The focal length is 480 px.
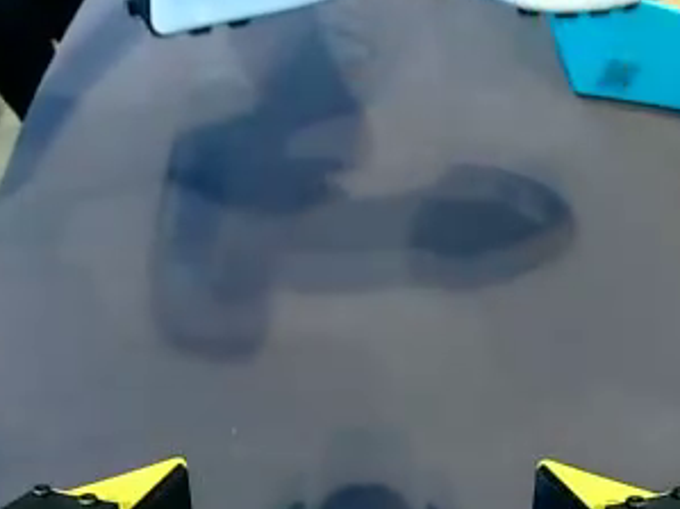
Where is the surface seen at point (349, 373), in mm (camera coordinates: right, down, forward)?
(6, 88, 347)

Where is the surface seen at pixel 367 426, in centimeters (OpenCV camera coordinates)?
(1.9, 12.4, 33.0)

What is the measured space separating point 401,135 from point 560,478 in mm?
376

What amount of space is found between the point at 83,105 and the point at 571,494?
580mm

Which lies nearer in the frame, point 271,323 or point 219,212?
point 271,323

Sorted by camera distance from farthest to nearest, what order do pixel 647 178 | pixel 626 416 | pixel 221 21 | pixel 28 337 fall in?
pixel 647 178 > pixel 28 337 > pixel 626 416 > pixel 221 21

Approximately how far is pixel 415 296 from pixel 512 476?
0.517 feet

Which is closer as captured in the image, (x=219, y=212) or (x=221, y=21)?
(x=221, y=21)

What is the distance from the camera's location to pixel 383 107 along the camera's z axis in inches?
17.66

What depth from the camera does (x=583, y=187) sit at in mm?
402

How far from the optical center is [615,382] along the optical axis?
328 mm

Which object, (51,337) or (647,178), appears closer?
(51,337)

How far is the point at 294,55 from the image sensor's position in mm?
488

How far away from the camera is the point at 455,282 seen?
0.37 meters

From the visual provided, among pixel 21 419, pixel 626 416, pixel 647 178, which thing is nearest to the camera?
pixel 626 416

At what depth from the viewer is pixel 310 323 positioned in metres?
0.36

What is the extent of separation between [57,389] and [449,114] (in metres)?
0.44

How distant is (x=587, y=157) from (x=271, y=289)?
321mm

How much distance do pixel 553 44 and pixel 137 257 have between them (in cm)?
50.1

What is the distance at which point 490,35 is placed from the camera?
491 millimetres

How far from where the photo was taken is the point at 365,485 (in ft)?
1.02

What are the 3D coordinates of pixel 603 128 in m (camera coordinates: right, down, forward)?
(0.270, -0.136, 0.431)

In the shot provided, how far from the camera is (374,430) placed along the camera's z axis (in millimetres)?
328
